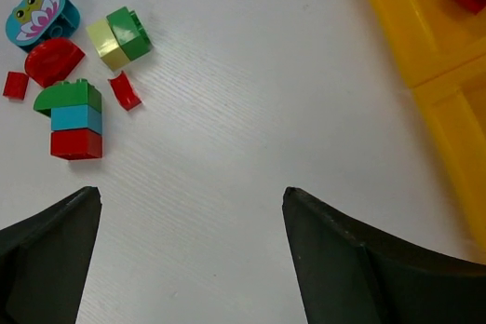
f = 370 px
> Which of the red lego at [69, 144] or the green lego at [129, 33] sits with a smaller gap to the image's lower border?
The red lego
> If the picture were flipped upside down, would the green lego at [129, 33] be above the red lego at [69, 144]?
No
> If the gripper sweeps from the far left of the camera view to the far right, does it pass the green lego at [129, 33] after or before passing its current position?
Before
